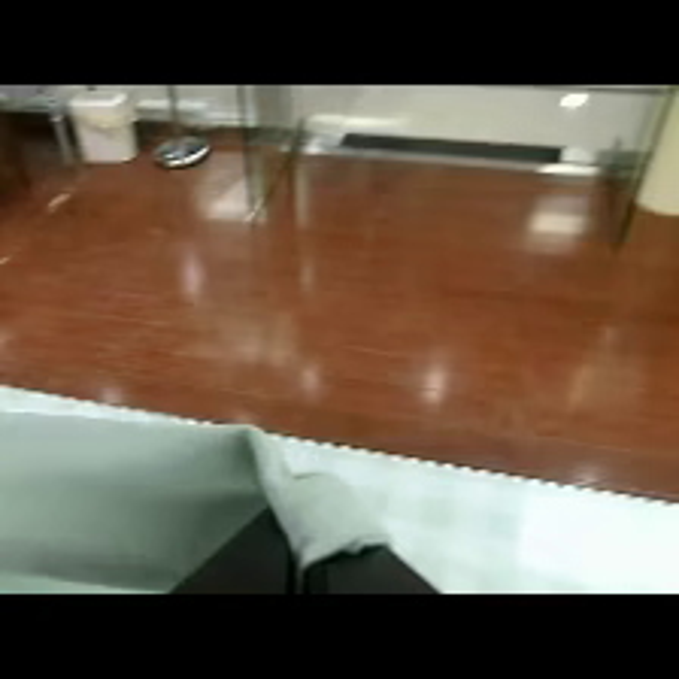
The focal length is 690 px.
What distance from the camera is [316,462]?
0.90 m
